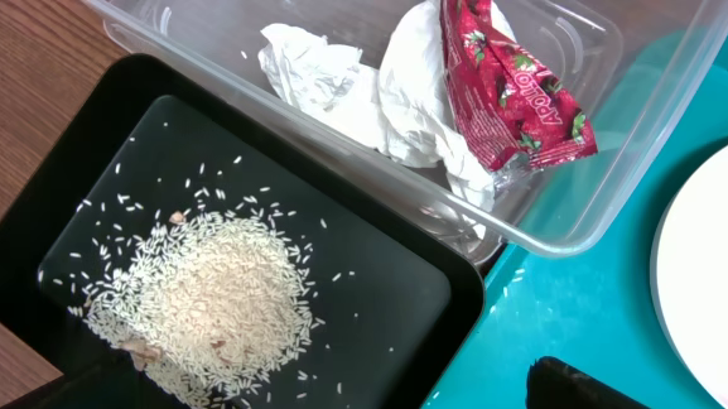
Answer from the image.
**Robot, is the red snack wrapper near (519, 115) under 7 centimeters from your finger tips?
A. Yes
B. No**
B

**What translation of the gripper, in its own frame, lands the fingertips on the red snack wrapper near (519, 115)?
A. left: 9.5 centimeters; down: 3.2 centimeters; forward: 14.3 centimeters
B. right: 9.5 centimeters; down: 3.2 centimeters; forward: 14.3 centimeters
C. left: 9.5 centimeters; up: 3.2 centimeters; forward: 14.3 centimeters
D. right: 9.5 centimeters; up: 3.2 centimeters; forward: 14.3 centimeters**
D

